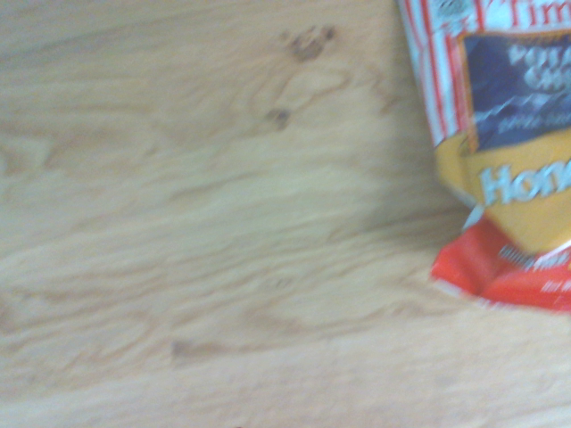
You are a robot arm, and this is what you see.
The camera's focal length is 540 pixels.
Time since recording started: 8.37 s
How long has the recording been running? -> 8.37 seconds
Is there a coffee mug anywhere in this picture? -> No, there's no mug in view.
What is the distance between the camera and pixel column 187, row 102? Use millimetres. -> Around 273 mm
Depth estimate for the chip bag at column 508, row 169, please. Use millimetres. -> Around 231 mm
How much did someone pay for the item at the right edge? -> I can't tell what it cost from the photo.
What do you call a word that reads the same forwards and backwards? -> It's called a palindrome.
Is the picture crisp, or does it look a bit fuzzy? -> It looks blurry, with soft edges and smeared lettering.
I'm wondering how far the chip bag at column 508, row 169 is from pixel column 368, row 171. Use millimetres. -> Around 68 mm
